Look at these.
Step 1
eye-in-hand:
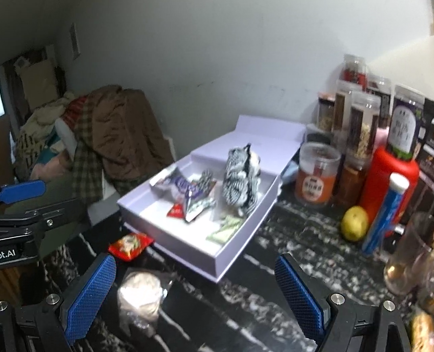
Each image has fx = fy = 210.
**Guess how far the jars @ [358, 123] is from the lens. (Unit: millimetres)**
About 300 mm.

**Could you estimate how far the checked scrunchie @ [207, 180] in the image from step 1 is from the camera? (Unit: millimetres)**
About 425 mm.

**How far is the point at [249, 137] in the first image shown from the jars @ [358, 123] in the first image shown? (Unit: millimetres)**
About 325 mm.

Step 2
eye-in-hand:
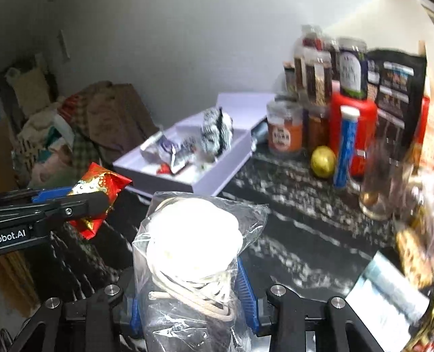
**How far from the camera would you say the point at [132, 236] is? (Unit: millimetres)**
About 304 mm.

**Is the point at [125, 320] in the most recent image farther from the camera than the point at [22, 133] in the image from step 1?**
No.

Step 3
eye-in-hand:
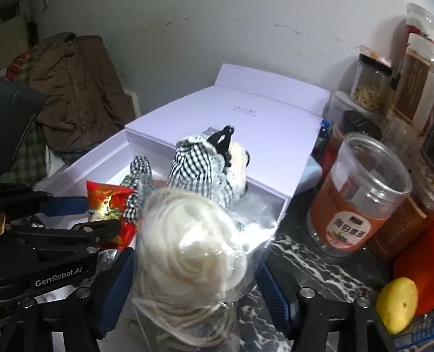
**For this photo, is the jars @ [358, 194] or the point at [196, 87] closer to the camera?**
The jars @ [358, 194].

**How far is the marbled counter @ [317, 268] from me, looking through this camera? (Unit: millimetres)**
About 187 mm.

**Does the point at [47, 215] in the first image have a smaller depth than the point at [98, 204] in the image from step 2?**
Yes.

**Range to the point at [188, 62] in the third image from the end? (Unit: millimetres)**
About 733 mm.

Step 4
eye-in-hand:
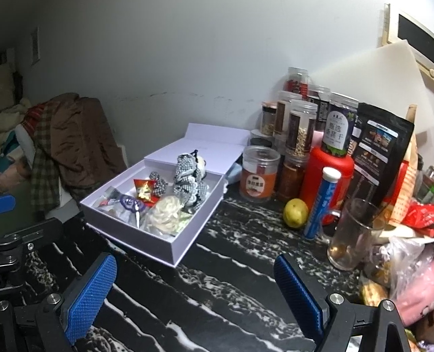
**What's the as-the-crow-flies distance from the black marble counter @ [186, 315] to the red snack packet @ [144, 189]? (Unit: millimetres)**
About 278 mm.

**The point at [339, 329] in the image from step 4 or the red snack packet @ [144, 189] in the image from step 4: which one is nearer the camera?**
The point at [339, 329] in the image from step 4.

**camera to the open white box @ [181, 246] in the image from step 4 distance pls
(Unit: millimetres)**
About 317 mm.

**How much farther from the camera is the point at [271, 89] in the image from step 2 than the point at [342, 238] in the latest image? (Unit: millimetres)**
329 mm.

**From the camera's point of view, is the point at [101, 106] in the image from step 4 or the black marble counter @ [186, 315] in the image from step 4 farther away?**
The point at [101, 106] in the image from step 4.

